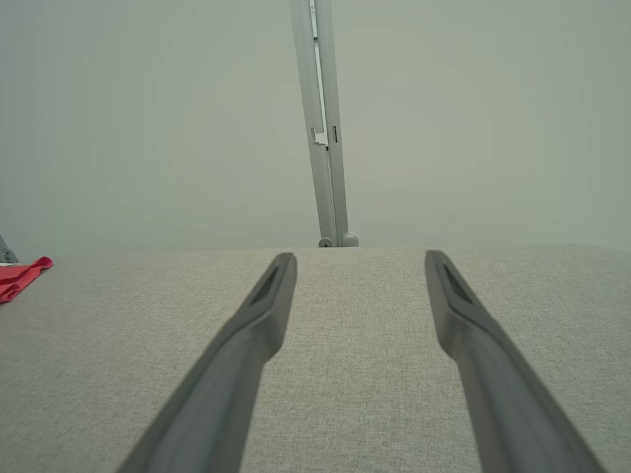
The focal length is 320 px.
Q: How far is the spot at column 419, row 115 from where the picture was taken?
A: About 65.4 cm.
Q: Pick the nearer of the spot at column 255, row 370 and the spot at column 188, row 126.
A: The spot at column 255, row 370.
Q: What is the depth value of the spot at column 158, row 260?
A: About 52.5 cm.
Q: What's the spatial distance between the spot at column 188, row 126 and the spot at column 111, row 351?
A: About 55.8 cm.
